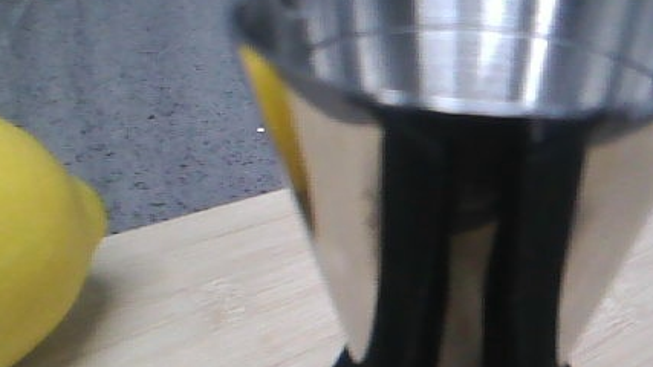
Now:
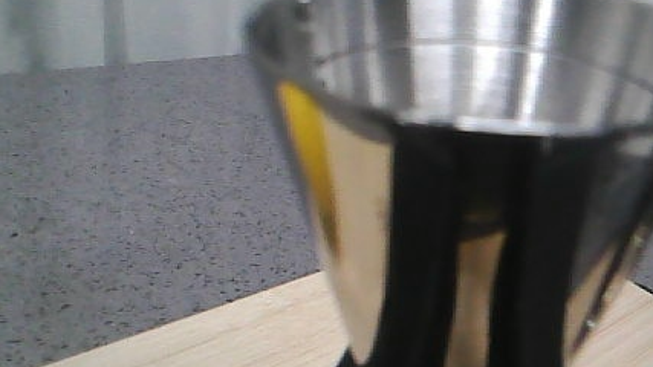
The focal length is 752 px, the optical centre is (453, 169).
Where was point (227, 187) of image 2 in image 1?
hidden
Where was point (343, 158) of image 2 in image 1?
moved
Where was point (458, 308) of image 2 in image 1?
moved
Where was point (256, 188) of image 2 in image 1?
hidden
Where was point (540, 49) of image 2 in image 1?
moved
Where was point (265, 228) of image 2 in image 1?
hidden
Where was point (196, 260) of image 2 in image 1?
hidden
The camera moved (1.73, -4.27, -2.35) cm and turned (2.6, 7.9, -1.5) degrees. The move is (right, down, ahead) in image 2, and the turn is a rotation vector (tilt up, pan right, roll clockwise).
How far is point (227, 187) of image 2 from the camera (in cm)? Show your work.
In image 1: hidden, so can't triangulate
Depth ≈ 42.5 cm
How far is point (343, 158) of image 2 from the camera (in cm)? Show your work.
In image 1: it moved, so can't triangulate
Depth ≈ 5.8 cm
